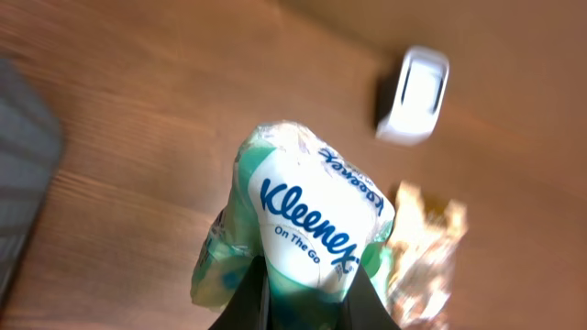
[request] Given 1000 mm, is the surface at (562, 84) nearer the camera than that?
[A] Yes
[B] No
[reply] A
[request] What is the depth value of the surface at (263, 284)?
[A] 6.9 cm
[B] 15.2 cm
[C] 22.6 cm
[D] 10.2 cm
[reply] A
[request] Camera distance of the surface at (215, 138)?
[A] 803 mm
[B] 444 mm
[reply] B
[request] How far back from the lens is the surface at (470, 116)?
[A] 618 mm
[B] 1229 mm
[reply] A
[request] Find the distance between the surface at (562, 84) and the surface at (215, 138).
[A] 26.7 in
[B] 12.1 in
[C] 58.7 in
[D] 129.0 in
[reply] A
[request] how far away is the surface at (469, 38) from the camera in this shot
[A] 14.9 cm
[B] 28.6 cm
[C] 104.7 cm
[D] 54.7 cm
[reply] D
